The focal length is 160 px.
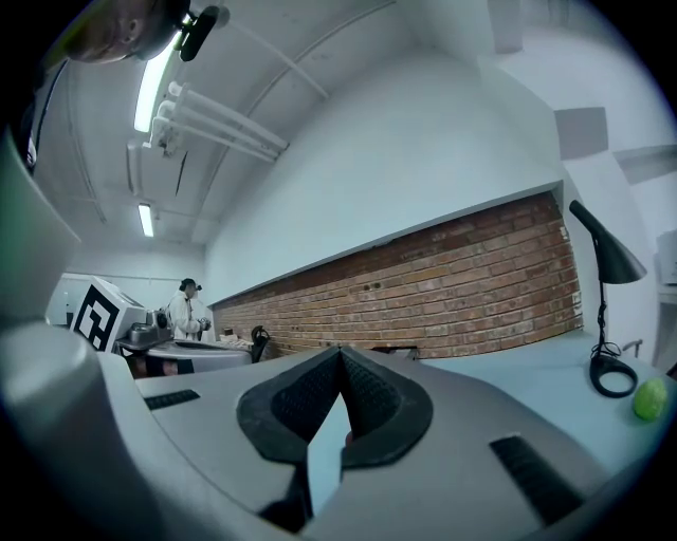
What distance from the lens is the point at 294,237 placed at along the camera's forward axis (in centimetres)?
118.2

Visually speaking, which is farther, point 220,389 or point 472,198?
point 472,198

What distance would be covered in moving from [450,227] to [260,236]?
1.608 m

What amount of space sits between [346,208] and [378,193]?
0.208 m

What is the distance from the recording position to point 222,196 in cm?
223.2

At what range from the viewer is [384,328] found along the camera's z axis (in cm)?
85.9

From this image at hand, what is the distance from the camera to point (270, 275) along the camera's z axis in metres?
1.363

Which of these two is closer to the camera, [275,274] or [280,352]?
[275,274]

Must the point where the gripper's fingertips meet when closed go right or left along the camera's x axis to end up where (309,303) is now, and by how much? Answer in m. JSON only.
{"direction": "left", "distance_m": 0.238}

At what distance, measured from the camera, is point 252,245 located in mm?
1636

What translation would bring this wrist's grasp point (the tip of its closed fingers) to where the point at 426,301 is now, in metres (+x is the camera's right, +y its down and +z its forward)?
(0.440, 0.116, 0.632)

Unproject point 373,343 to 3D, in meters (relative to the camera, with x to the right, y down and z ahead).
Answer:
(0.198, 0.452, 0.888)

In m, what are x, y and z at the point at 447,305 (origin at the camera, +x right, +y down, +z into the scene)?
(0.517, 0.182, 0.675)

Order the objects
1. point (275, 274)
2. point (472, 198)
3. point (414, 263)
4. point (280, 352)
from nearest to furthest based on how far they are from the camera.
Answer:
1. point (472, 198)
2. point (414, 263)
3. point (275, 274)
4. point (280, 352)

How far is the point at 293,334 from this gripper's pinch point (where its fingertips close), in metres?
1.393

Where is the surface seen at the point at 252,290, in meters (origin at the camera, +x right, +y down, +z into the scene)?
(-1.109, 0.276, 1.850)

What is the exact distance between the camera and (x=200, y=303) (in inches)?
124.87

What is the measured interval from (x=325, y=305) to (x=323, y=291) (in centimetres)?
10.8

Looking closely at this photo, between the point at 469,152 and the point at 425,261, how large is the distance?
574 mm

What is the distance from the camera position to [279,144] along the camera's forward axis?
1.352 m

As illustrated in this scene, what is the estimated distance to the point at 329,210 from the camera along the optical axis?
98.8 centimetres

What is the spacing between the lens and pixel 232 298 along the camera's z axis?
92.36 inches

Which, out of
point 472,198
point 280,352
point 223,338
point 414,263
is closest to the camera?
point 472,198

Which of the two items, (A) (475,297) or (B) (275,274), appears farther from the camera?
(B) (275,274)

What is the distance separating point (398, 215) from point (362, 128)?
71.6 centimetres

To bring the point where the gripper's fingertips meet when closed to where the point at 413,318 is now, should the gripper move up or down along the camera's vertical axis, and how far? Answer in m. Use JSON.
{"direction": "down", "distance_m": 0.210}

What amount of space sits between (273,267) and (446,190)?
1341mm
